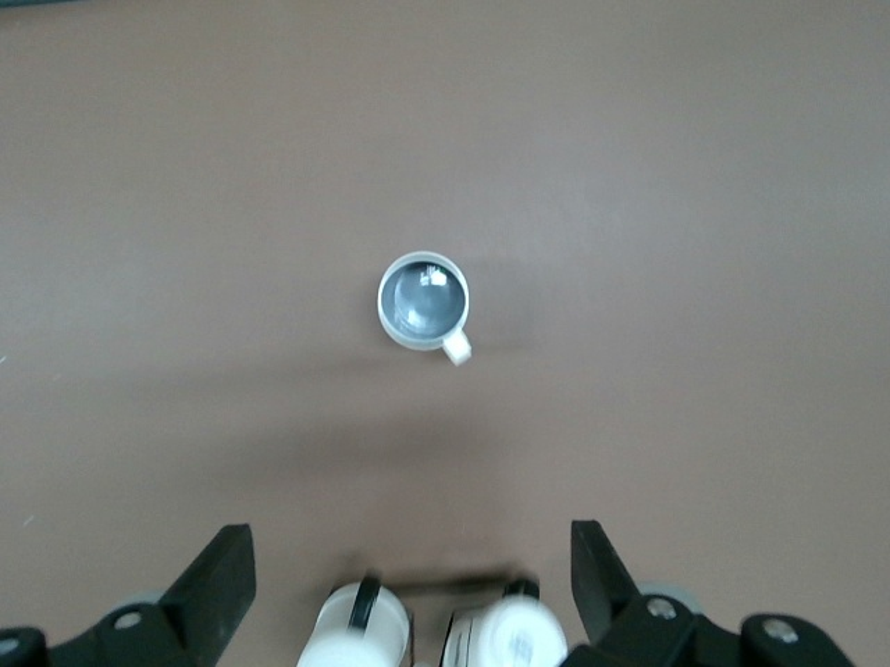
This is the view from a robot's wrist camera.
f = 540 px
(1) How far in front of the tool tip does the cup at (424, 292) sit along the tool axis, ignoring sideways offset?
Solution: 15.9 inches.
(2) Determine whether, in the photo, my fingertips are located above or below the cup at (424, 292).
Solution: Below.
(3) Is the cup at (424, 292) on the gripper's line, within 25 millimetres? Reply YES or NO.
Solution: NO.
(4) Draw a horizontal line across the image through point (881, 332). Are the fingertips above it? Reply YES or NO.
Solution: NO.
